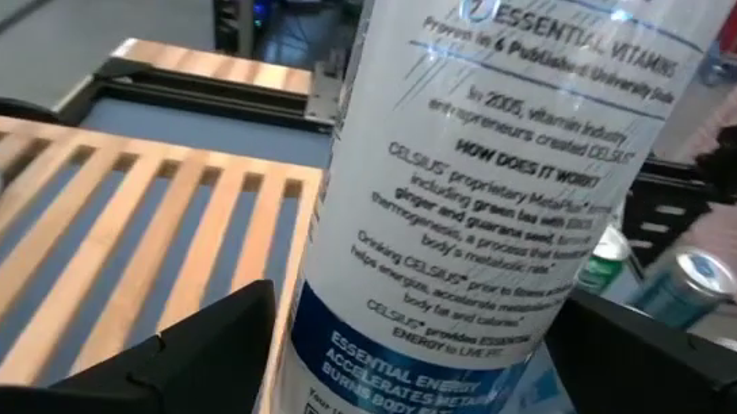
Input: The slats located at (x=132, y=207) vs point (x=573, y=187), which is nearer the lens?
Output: point (x=573, y=187)
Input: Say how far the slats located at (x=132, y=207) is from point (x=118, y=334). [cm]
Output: 8.2
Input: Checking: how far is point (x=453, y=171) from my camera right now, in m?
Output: 0.063
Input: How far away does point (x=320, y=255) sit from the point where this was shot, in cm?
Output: 7.9
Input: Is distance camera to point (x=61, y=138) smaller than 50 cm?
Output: yes
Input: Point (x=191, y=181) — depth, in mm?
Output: 272
